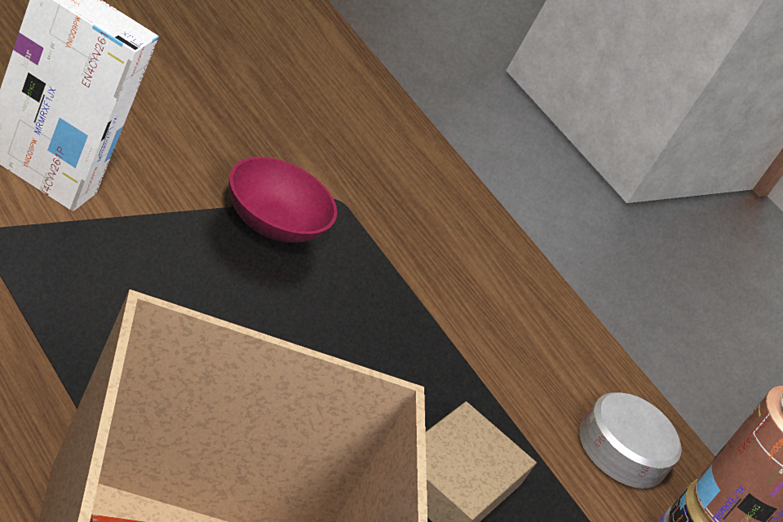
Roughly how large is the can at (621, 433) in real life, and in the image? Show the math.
Physical size ≈ 8.3 cm
Endpoints: (590, 410), (670, 470)
Size in pixels = √((670 − 590)² + (470 − 410)²) = 100 px
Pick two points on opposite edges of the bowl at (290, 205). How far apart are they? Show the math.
Physical size ≈ 9.9 cm
Endpoints: (230, 176), (331, 226)
Size in pixels = √((331 − 230)² + (226 − 176)²) = 113 px
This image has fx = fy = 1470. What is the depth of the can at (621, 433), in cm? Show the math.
Depth = focal length × physical size ÷ size in pixels = 1470 × 8.3 ÷ 100 = 122.0 cm
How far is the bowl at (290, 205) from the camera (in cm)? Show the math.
Depth = focal length × physical size ÷ size in pixels = 1470 × 9.9 ÷ 113 = 128.8 cm
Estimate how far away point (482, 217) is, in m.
1.474
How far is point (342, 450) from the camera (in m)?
0.985
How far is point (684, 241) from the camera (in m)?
3.261
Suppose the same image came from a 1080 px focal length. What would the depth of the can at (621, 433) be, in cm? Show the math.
Depth = focal length × physical size ÷ size in pixels = 1080 × 8.3 ÷ 100 = 89.6 cm
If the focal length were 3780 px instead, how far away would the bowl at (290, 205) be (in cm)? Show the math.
Depth = focal length × physical size ÷ size in pixels = 3780 × 9.9 ÷ 113 = 331.2 cm
